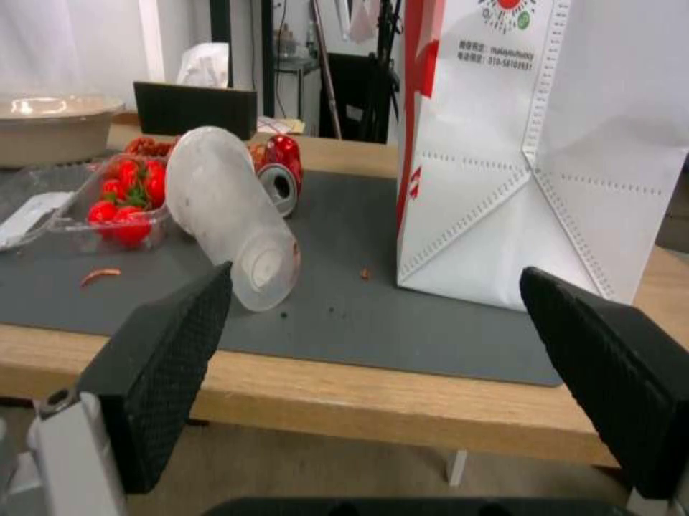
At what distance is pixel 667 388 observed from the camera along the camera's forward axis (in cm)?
6.7

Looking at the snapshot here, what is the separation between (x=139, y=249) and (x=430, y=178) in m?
0.290

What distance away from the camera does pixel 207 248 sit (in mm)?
297

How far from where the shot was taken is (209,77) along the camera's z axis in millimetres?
751

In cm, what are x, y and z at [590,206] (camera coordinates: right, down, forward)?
(19.7, -3.2, 27.7)

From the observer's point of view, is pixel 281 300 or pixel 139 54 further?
pixel 139 54

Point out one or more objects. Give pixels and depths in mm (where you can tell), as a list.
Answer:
- clear plastic cup (230,216)
- takeout bag (538,144): 274 mm
- shiny red packet (281,172): 420 mm

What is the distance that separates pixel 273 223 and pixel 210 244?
0.190 ft

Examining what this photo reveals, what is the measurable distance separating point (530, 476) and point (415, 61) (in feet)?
3.778

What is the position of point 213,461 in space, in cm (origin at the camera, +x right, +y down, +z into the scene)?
(-40.2, 46.5, 106.2)

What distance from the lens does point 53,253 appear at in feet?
1.091

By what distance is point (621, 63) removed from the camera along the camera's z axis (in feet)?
0.803

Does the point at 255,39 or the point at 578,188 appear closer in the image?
the point at 578,188

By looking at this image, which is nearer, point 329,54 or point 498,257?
point 498,257

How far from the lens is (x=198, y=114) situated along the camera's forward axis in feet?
2.396

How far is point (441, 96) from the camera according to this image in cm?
27.1

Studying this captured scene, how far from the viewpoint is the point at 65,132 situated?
19.79 inches

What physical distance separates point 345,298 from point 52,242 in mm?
284
